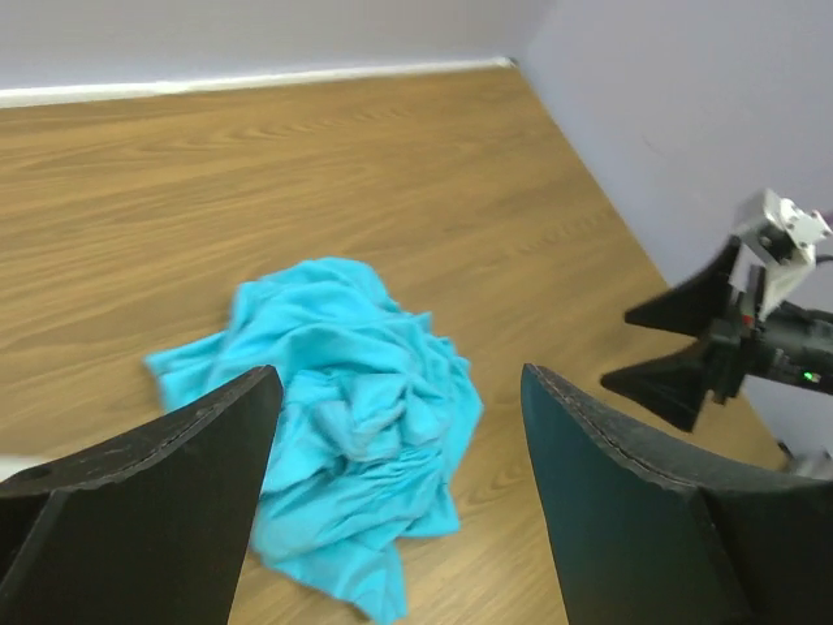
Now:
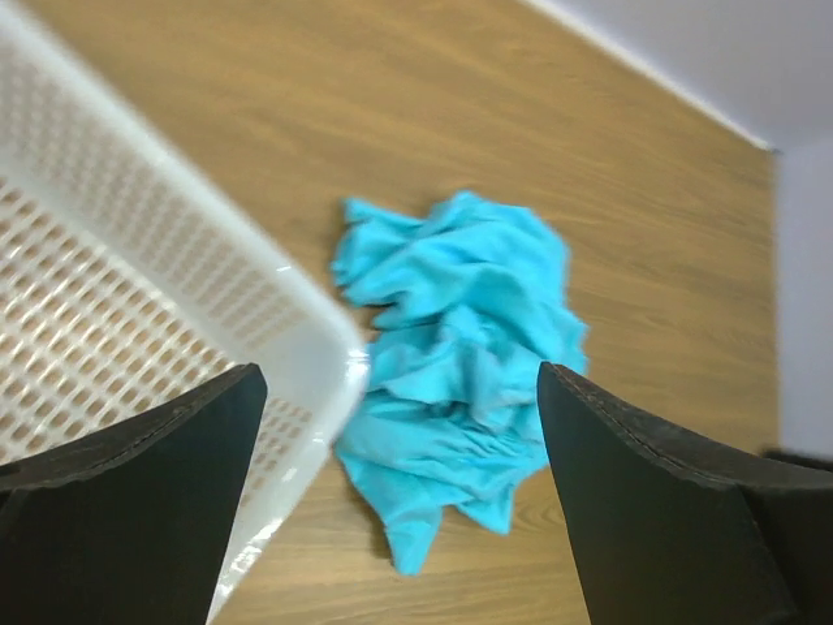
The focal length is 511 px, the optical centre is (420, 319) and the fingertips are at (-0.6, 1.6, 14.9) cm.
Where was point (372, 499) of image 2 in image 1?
[320, 584]
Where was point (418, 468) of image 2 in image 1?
[342, 531]
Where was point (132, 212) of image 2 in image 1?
out of view
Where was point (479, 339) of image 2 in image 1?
[325, 394]
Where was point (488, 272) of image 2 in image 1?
[296, 338]
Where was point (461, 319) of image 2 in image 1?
[299, 389]
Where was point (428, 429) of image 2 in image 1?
[328, 495]
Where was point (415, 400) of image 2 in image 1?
[296, 483]
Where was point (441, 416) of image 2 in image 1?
[337, 475]
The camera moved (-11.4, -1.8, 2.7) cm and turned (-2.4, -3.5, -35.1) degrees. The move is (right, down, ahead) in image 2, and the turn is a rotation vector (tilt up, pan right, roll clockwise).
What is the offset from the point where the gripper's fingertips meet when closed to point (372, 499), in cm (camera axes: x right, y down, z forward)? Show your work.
Same point in image 1: (320, 584)
Lens distortion: small
Without the rotation = (320, 584) rotated by (2.4, 3.5, 35.1) degrees = (229, 462)
Parallax in x = 229 - 372 = -143 px
Pixels from centre = 229 - 420 = -191 px
Depth = (focal length * move right - pixels from centre * move ahead) / parallax = (511 * (-11.4) - (-191) * 2.7) / (-143) = (-5825.4 - (-515.7)) / (-143) = -5309.7 / (-143) = 37.1 cm
Right of the camera = (x - centre x) * depth / focal length = (372 - 420) * 37.1 / 511 = -3.5 cm
Down from the camera = (y - centre y) * depth / focal length = (499 - 319) * 37.1 / 511 = 13.1 cm
Offset = (right, down, depth) - fingertips = (-3.5, 13.1, 37.1) - (-0.6, 1.6, 14.9) = (-2.9, 11.5, 22.2) cm
Would the fingertips close on that exact spot? no
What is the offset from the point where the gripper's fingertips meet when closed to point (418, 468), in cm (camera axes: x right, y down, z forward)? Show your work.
Same point in image 1: (342, 531)
Lens distortion: small
Without the rotation = (342, 531) rotated by (2.4, 3.5, 35.1) degrees = (274, 433)
Parallax in x = 274 - 418 = -144 px
Pixels from centre = 274 - 420 = -146 px
Depth = (focal length * move right - pixels from centre * move ahead) / parallax = (511 * (-11.4) - (-146) * 2.7) / (-144) = (-5825.4 - (-394.2)) / (-144) = -5431.2 / (-144) = 37.7 cm
Right of the camera = (x - centre x) * depth / focal length = (418 - 420) * 37.7 / 511 = -0.1 cm
Down from the camera = (y - centre y) * depth / focal length = (468 - 319) * 37.7 / 511 = 11.0 cm
Offset = (right, down, depth) - fingertips = (-0.1, 11.0, 37.7) - (-0.6, 1.6, 14.9) = (0.5, 9.4, 22.8) cm
Would the fingertips close on that exact spot? no
